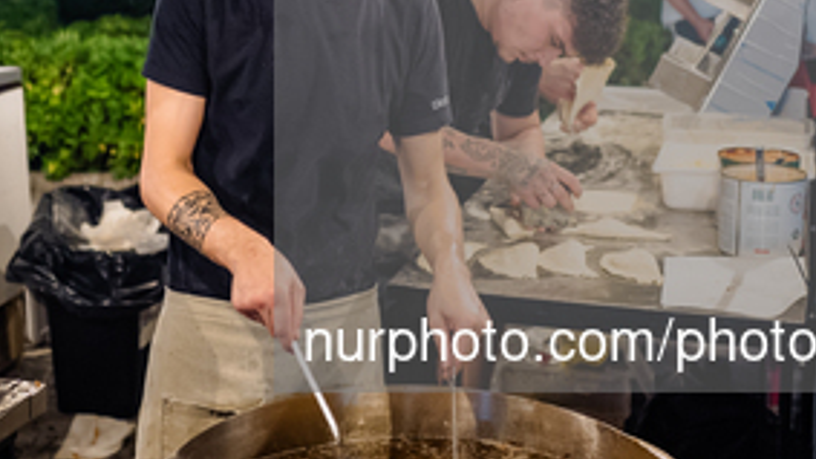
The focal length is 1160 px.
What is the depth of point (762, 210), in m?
2.63
